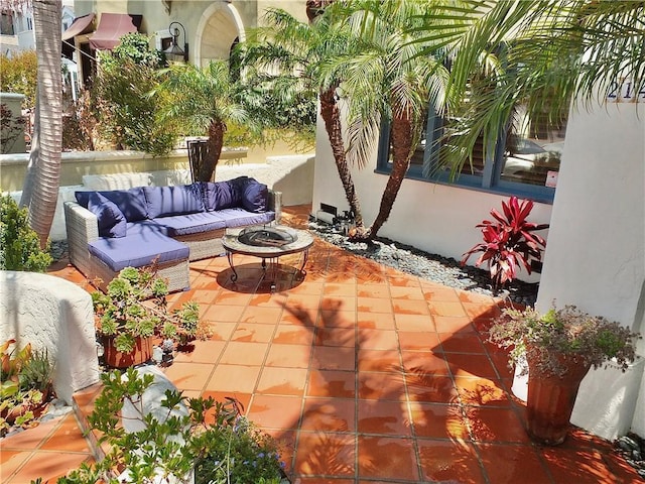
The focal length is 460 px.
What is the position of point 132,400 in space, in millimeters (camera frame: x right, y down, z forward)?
(-1067, 891, 2566)

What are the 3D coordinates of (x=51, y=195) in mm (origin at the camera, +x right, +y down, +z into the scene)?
(-3578, -620, 6043)

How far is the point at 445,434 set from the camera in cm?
378

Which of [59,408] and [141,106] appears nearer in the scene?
[59,408]

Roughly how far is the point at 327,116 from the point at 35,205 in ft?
15.4

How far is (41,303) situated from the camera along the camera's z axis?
12.7 ft

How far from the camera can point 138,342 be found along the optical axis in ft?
14.8

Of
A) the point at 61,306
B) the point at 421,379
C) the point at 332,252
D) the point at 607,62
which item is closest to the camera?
the point at 607,62

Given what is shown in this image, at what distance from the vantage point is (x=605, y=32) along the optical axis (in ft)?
9.52

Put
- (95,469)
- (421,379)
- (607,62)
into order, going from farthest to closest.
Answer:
(421,379) → (607,62) → (95,469)

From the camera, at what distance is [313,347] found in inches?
201

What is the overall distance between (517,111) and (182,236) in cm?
527

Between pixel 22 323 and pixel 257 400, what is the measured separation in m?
2.23

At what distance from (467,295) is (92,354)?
4.96 metres

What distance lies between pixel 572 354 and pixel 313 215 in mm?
7744

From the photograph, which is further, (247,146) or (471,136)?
(247,146)

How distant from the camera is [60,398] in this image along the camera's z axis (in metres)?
4.04

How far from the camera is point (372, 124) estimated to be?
750 cm

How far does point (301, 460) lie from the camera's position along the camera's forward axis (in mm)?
3430

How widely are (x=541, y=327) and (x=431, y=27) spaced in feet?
7.77

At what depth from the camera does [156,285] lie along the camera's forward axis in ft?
16.5

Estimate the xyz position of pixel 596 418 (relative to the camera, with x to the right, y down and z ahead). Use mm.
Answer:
(2277, 1472, 3803)

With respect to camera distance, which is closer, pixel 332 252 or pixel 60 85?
pixel 60 85
